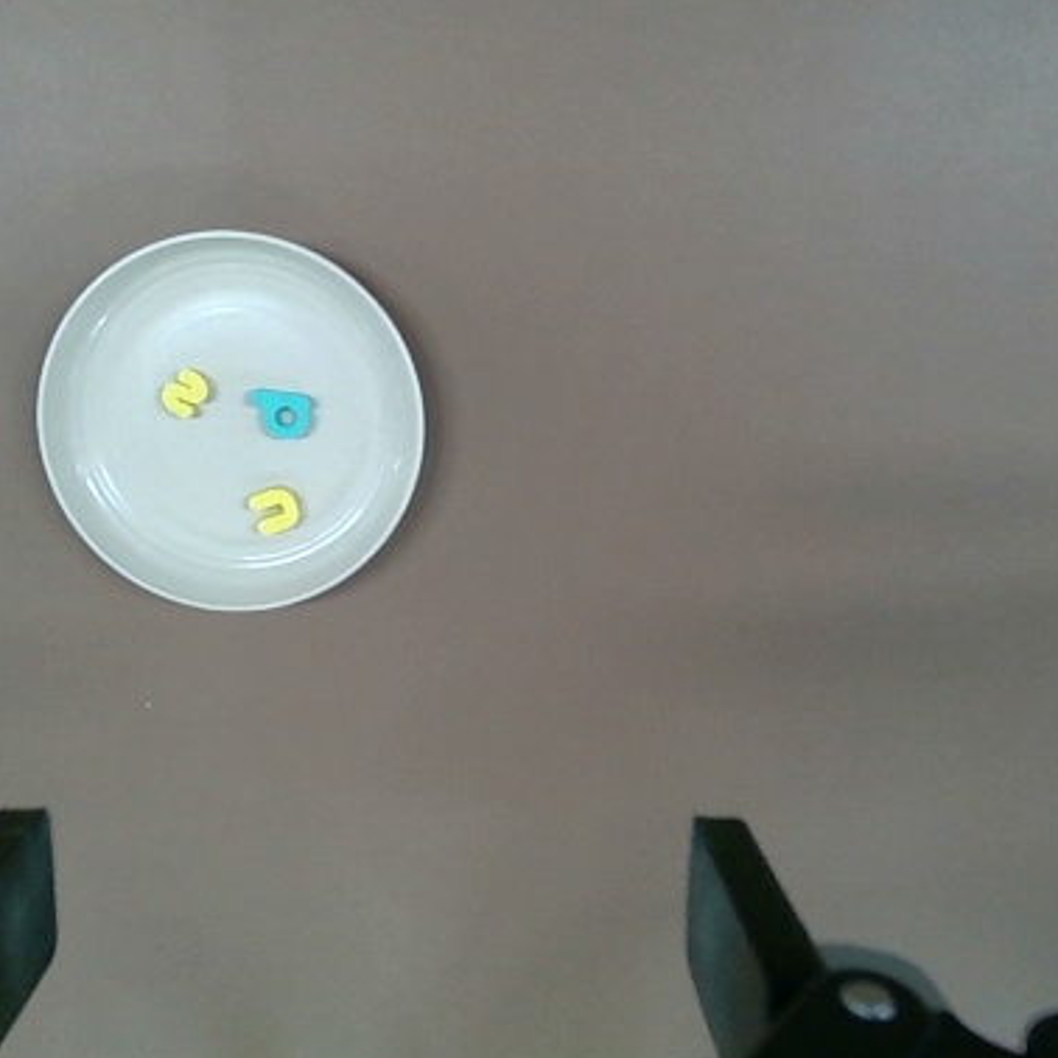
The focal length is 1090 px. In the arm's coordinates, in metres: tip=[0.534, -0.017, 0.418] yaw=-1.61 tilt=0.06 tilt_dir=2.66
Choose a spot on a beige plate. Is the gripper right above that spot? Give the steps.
Beige plate: pixel (121, 496)
Going straight down, the gripper lands at: (444, 425)
Offset right in the image: about -0.173 m
Offset up in the image: about -0.037 m
Image right, in the arm's axes = (cos(yaw), sin(yaw)) = (cos(-1.61), sin(-1.61)) = (-0.039, -0.999)
Image up, in the arm's axes = (-sin(yaw), cos(yaw)) = (0.999, -0.039)
Move = offset right * image right + offset up * image up = -0.173 * (-0.039, -0.999) + (-0.037) * (0.999, -0.039) = (-0.030, 0.174) m
Goal = tip + move = (0.534, -0.017) + (-0.030, 0.174) = (0.504, 0.157) m
Length of the move = sqrt((-0.030)^2 + 0.174^2) = 0.177 m
Lined up (within 0.02 m)? 0.177 >= 0.02, so no
